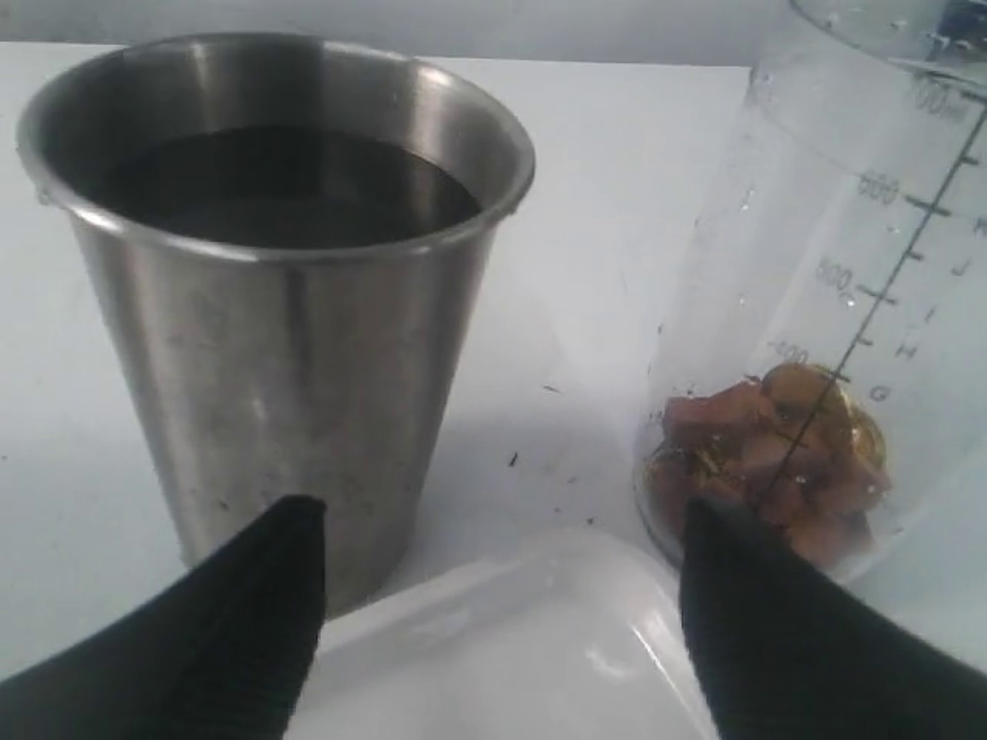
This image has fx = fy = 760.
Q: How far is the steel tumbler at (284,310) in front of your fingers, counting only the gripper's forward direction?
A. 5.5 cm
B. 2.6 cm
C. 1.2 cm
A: C
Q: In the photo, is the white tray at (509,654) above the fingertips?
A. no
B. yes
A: A
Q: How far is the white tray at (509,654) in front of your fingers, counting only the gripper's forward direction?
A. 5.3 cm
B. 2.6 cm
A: A
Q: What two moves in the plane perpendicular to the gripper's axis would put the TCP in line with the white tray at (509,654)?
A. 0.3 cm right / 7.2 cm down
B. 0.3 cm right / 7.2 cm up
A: A
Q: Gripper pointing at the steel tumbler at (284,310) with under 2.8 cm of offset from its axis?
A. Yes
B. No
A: B
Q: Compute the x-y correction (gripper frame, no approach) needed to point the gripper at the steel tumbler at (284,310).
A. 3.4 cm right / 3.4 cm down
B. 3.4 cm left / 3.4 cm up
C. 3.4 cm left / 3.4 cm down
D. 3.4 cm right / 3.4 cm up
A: B
